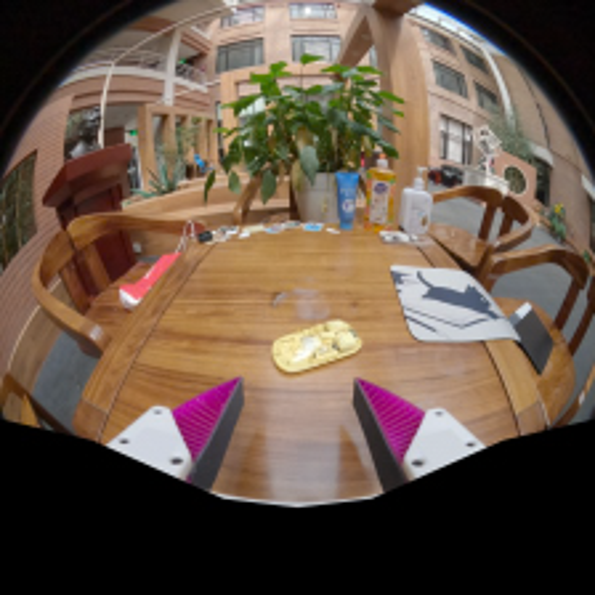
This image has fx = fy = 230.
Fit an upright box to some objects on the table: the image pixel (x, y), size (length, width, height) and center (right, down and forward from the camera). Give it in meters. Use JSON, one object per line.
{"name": "yellow tray", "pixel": [333, 341], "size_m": [0.102, 0.050, 0.019], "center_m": [0.022, 0.060, 0.277]}

